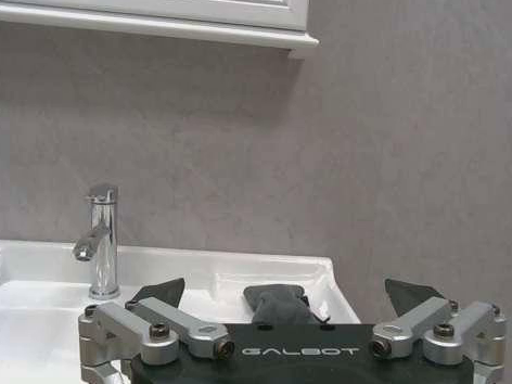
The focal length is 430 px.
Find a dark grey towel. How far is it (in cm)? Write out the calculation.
Location: (276, 303)
Endpoints: (248, 304), (307, 304)
Apparent size = 307 - 248 = 59 px
Physical size: about 9.8 cm
Depth = focal length * physical size / apparent size = 430 * 9.8 / 59 = 71.4 cm
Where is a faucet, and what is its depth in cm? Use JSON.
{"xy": [104, 286], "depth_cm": 70.6}
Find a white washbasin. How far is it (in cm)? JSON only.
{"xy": [3, 301], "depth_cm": 67.6}
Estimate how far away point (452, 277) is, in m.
0.839
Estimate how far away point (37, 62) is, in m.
0.717
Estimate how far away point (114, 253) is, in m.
0.704
